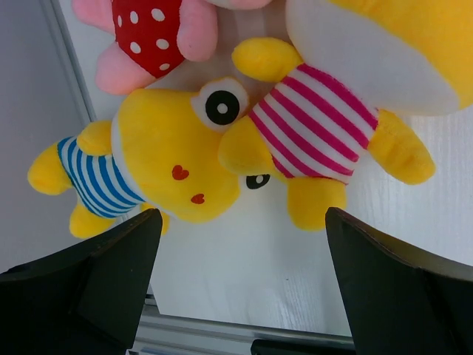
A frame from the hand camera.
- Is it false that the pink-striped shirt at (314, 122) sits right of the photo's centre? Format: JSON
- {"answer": "no"}
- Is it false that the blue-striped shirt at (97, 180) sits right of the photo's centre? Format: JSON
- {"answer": "yes"}
